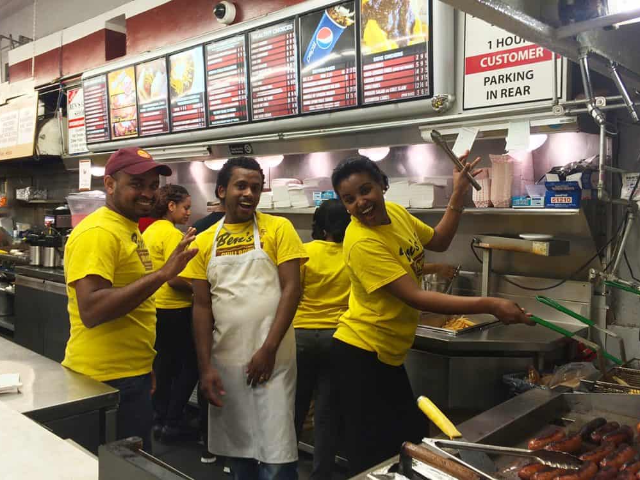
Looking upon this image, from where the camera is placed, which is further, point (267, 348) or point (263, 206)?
point (263, 206)

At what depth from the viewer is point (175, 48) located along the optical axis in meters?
4.47

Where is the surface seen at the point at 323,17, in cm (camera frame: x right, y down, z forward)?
(2, -139, 346)

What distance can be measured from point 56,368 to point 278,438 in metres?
0.91

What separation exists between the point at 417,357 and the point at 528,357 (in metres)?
0.56

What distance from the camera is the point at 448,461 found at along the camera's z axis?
121 centimetres

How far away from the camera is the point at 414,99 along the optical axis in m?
3.12

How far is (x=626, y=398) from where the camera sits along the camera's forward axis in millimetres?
1767

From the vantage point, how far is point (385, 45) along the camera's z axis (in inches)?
127

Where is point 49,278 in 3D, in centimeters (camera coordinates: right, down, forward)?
(-266, 38, 545)

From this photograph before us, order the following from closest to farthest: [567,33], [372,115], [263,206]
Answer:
[567,33] → [372,115] → [263,206]

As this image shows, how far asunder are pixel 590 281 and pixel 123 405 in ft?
7.60

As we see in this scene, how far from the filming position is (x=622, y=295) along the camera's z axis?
3091mm

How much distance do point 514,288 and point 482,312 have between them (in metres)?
1.57

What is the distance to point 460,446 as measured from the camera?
132 cm

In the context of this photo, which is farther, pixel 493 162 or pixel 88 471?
pixel 493 162

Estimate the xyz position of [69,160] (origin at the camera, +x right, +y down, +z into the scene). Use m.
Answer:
(-2.78, -0.88, 6.17)

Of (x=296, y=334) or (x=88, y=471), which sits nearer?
(x=88, y=471)

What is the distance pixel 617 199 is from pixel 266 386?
187cm

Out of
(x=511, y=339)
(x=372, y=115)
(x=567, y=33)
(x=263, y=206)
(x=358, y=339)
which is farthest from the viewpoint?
(x=263, y=206)

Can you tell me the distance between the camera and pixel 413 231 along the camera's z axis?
239 cm

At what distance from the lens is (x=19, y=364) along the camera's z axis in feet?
6.94

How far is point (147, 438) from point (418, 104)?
7.14ft
